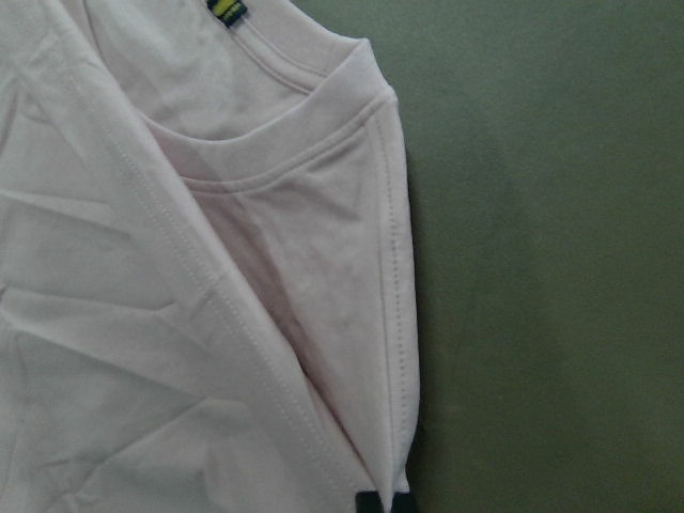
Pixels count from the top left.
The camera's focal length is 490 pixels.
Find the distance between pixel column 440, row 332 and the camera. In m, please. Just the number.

0.179

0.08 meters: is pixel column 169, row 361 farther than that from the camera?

yes

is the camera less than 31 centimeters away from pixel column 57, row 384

yes

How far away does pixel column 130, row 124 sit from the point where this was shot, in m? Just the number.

0.198

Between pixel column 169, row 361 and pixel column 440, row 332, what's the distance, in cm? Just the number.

10.9

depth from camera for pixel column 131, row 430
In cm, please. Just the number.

20.3

